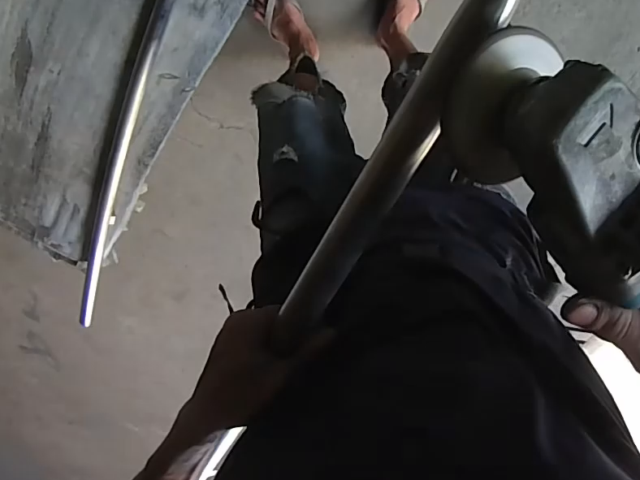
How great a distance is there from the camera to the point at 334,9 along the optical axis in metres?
1.159

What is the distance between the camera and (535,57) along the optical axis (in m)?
0.198

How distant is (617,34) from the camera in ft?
3.631

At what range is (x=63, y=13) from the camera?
54.8 cm

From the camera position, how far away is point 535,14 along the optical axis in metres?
1.121

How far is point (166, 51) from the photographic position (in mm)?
592

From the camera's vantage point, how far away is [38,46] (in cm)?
57.5
